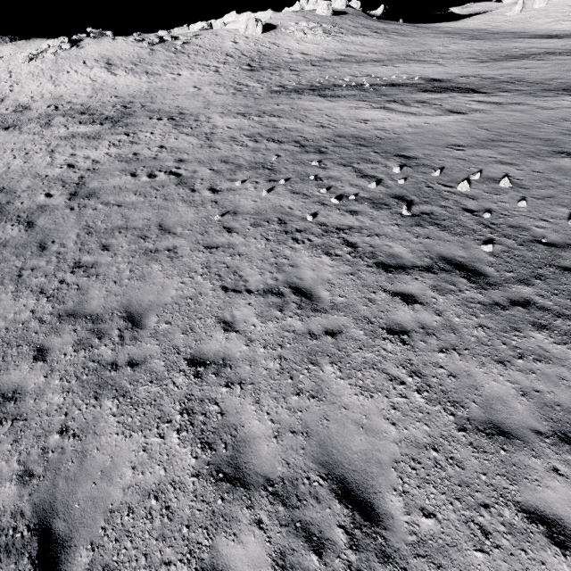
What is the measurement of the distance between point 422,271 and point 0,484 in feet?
29.4

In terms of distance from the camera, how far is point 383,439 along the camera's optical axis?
4.41 metres

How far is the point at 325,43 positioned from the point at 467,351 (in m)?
55.8

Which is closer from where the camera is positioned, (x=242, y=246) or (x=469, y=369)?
(x=469, y=369)

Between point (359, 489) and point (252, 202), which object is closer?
point (359, 489)

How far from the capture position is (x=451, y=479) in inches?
156

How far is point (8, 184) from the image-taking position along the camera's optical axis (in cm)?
1453

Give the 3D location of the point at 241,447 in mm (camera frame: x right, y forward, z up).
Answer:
(-696, 4500, -2552)

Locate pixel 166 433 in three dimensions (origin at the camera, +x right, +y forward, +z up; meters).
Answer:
(-1.99, 4.77, -2.46)

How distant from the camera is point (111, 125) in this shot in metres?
21.5

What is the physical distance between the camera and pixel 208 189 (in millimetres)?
11984

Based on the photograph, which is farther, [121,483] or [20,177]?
[20,177]

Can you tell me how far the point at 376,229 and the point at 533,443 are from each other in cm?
614

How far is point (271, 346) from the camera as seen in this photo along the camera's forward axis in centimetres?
588

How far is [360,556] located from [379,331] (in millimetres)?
3542

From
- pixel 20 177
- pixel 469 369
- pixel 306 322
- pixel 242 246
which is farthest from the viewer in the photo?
pixel 20 177

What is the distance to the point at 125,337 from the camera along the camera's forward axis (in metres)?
6.40

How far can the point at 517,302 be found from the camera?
6176 millimetres

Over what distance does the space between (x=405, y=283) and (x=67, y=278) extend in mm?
9280

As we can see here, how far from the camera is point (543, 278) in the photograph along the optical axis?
6.65 meters

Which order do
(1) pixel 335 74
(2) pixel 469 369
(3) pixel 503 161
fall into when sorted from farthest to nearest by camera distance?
1. (1) pixel 335 74
2. (3) pixel 503 161
3. (2) pixel 469 369

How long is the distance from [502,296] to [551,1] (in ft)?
323

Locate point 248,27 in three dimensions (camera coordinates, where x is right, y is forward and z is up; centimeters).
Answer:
(-599, 4622, 4181)
